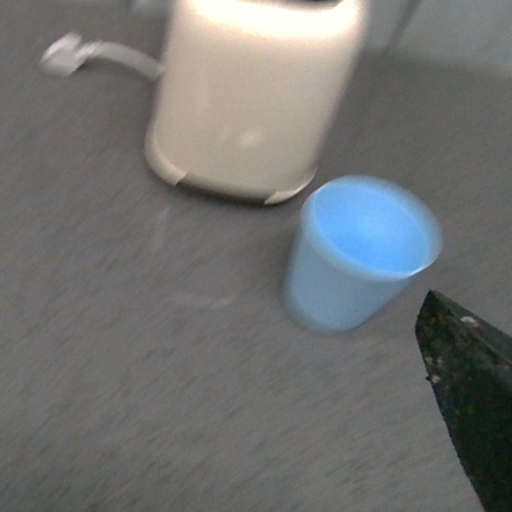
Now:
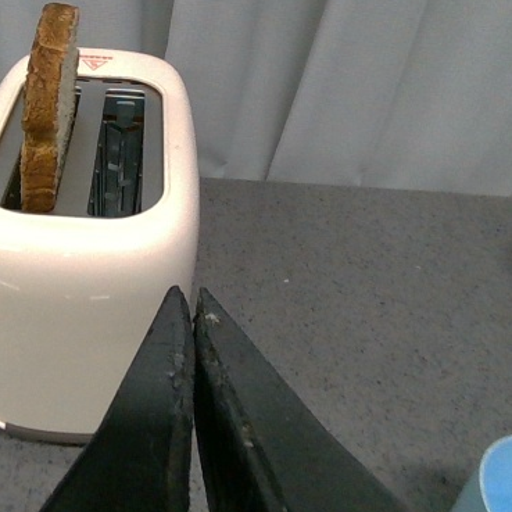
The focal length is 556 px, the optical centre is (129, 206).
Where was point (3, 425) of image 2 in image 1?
[183, 175]
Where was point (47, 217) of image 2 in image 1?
[262, 0]
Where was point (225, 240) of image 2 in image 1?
[351, 90]
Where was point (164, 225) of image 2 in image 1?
[344, 17]
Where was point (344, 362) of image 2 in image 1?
[444, 187]
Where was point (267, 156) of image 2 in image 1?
[398, 26]
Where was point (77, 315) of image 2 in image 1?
[266, 80]
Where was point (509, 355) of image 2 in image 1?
out of view
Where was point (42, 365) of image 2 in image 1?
[227, 123]
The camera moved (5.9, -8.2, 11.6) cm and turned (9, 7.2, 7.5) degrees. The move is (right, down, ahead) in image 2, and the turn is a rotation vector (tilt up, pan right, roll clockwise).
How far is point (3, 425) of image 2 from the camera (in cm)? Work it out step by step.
Match in image 1: (183, 175)
Lens distortion: small
Without the rotation = (183, 175) rotated by (-9, -7.2, -7.5) degrees = (114, 260)
Parallax in y = 260 - 425 = -165 px
Pixels from centre = 260 - 206 = 54 px
Depth = (focal length · move down - pixels from centre · move ahead) / parallax = (556 · (-8.2) - 54 · 11.6) / (-165) = (-4559.2 - 626.4) / (-165) = -5185.6 / (-165) = 31.4 cm
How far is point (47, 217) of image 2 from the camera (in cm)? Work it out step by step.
Match in image 1: (262, 0)
Lens distortion: small
Without the rotation = (262, 0) rotated by (-9, -7.2, -7.5) degrees = (165, 87)
Parallax in y = 87 - 217 = -130 px
Pixels from centre = 87 - 206 = -119 px
Depth = (focal length · move down - pixels from centre · move ahead) / parallax = (556 · (-8.2) - (-119) · 11.6) / (-130) = (-4559.2 - (-1380.4)) / (-130) = -3178.8 / (-130) = 24.5 cm
